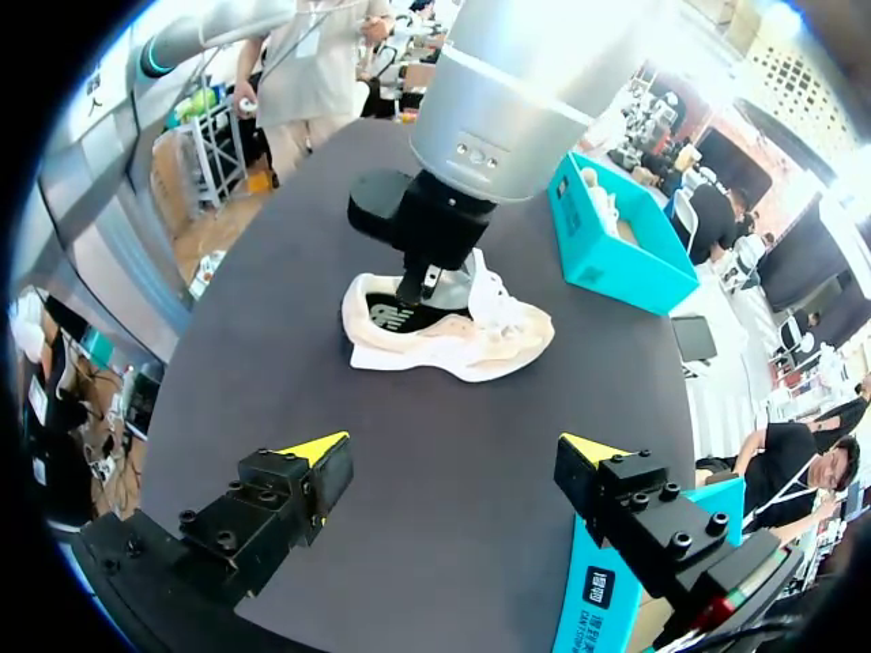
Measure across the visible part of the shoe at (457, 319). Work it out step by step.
True size ≈ 22.6 cm
Endpoints: (351, 343), (527, 304)
Apparent size = √((527 - 351)² + (343 - 304)²) = 180 px
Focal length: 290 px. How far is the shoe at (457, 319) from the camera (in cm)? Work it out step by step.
Depth = focal length · true size / apparent size = 290 · 22.6 / 180 = 36.4 cm
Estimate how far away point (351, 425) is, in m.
0.32
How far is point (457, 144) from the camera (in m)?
0.13
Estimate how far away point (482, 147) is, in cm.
12.5
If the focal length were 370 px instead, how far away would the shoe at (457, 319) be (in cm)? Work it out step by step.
Depth = focal length · true size / apparent size = 370 · 22.6 / 180 = 46.5 cm
